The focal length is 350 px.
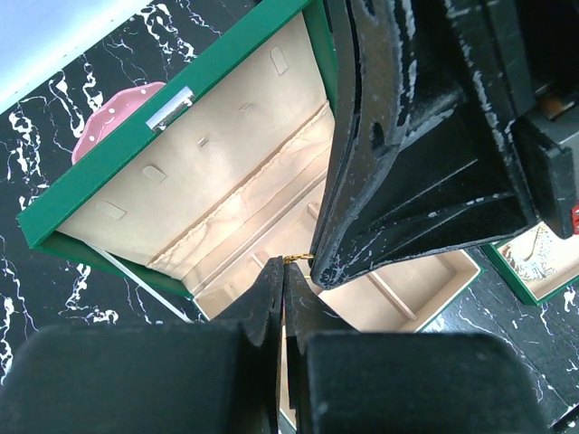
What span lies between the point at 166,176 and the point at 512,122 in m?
0.227

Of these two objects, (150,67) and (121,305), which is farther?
(150,67)

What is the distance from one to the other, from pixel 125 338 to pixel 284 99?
10.70 inches

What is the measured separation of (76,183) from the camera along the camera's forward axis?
206mm

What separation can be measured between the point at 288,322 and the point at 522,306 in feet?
1.259

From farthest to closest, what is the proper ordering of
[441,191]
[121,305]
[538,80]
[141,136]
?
[121,305], [141,136], [441,191], [538,80]

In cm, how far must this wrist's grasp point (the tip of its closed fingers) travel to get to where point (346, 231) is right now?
4.0

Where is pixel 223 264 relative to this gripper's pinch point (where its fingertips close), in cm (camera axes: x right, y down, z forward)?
(-6.6, 2.5, 20.3)

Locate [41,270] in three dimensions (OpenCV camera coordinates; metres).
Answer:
(-0.314, 0.064, 0.439)

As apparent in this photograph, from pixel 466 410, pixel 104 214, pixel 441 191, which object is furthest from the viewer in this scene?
pixel 104 214

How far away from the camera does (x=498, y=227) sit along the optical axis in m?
0.116

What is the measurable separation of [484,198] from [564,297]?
0.357 meters

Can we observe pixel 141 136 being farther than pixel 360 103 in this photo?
Yes

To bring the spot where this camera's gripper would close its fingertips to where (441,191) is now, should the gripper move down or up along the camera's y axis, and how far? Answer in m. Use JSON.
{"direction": "up", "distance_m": 0.028}

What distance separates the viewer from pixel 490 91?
0.070 m

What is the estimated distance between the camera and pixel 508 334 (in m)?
0.364

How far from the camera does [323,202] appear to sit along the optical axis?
0.130 metres

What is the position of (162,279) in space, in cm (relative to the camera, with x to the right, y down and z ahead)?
(-11.8, 5.5, 32.2)

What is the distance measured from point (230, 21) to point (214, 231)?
0.313 meters

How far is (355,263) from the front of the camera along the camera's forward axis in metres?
0.136

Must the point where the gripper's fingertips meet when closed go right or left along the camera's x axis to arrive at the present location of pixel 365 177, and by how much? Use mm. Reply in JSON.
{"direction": "right", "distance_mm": 22}

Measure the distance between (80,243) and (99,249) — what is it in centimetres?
1.7

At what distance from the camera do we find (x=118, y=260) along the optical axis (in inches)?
10.73

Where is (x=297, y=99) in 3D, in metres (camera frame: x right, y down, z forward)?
(0.005, -0.100, 0.291)

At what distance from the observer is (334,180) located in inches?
4.64

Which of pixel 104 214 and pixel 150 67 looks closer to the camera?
pixel 104 214

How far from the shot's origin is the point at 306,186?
14.11 inches
